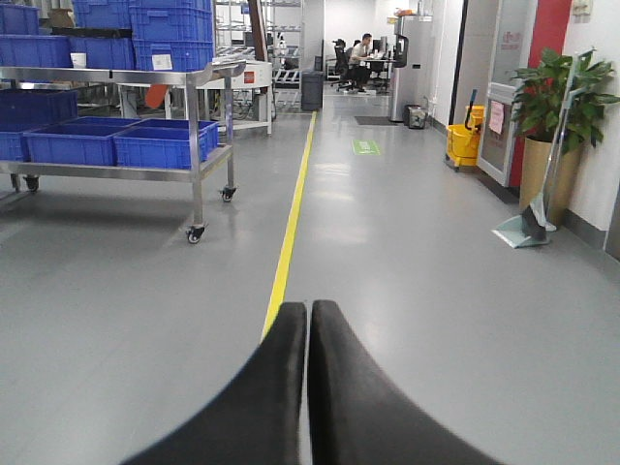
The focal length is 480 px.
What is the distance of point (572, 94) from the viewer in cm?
254.2

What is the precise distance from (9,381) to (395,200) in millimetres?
2525

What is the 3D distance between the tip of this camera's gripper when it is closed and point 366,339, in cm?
173.0

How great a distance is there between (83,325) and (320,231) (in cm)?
136.9

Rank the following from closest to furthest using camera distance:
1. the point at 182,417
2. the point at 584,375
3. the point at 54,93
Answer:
the point at 182,417, the point at 584,375, the point at 54,93

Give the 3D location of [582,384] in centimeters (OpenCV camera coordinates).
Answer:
(90.0, 55.2, 159.0)

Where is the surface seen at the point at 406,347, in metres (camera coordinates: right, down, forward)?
(0.352, 0.476, 1.747)

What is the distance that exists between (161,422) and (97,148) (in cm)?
163.1

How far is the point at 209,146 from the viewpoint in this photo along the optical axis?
2.87 meters

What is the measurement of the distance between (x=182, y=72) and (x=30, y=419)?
1697mm

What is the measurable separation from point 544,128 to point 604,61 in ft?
1.47

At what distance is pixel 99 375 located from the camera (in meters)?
1.55

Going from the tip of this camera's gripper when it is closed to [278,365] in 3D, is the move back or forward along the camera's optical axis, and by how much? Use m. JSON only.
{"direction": "back", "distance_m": 0.036}

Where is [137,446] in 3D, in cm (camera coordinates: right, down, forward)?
(-46.0, 61.3, 128.8)

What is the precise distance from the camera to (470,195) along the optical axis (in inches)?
139.88

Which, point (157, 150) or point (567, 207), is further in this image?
point (567, 207)

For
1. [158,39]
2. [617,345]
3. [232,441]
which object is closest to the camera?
[232,441]

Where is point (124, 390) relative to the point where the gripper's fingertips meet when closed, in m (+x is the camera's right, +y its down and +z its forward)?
(-0.570, 0.508, 1.367)

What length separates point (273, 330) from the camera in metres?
0.10

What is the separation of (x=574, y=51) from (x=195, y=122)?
7.625 ft

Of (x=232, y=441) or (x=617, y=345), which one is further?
(x=617, y=345)

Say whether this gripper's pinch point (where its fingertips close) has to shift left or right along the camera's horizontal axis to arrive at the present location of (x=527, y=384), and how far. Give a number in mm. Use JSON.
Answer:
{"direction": "right", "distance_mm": 713}

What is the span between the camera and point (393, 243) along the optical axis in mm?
2649

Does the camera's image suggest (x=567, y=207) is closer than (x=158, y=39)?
No

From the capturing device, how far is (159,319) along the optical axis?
73.40 inches

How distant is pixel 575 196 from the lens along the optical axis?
112.52 inches

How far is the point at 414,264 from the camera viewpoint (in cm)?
240.7
